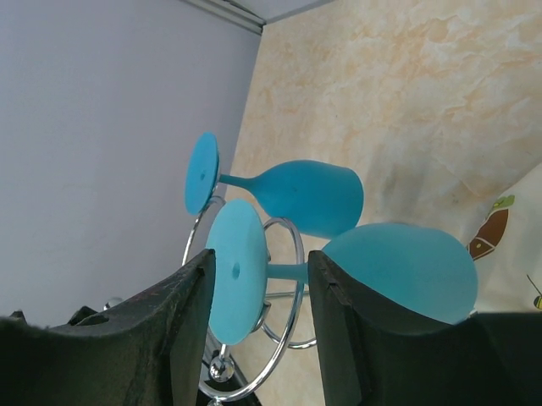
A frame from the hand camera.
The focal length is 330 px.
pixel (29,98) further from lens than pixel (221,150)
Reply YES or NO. NO.
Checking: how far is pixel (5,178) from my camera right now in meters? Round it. 0.64 m.
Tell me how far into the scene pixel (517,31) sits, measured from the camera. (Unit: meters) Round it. 0.31 m.
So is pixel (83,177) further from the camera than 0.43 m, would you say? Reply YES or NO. YES.
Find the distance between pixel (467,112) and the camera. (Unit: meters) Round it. 0.34 m.
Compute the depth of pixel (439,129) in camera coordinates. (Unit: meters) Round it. 0.36 m.
